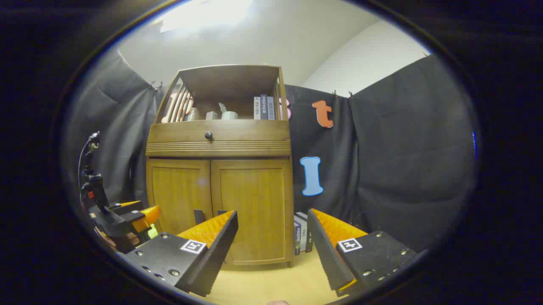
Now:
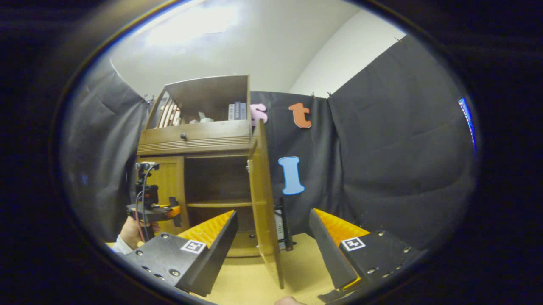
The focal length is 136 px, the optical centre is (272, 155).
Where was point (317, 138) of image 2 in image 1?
[338, 139]
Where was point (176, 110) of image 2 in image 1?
[189, 99]
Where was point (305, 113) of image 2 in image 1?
[328, 112]
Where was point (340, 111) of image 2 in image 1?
[361, 114]
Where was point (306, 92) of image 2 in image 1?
[327, 88]
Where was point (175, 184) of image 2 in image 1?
[199, 192]
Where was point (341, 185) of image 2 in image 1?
[355, 188]
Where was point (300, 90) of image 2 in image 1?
[319, 86]
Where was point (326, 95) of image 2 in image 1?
[347, 95]
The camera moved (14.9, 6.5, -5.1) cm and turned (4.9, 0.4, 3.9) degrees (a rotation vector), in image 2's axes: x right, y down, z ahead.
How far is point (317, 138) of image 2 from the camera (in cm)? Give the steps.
Match in image 1: (338, 139)
Lens distortion: too large to triangulate
Depth by eye ≈ 106.8 cm
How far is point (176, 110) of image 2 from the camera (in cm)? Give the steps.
Match in image 1: (189, 99)
Lens distortion: too large to triangulate
Depth by eye ≈ 82.9 cm
